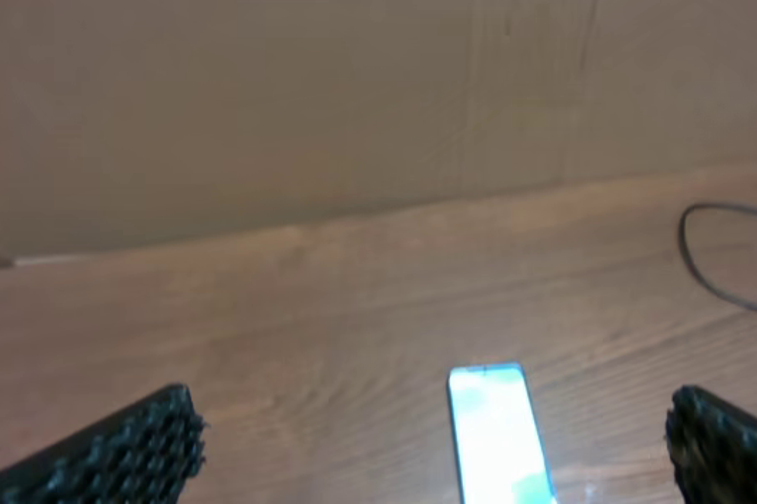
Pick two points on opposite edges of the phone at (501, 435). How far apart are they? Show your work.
True size ≈ 7.7 cm
Opposite edges: (453, 441), (538, 431)
Size in the image = √((538 − 453)² + (441 − 431)²) = 86 px
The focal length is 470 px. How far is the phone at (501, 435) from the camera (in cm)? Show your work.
Distance = focal length × true size / size in the image = 470 × 7.7 / 86 = 42.1 cm
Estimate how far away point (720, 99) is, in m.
0.629
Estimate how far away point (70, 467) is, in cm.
6.5
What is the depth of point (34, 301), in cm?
56.2
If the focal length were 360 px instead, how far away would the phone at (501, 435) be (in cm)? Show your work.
Distance = focal length × true size / size in the image = 360 × 7.7 / 86 = 32.2 cm
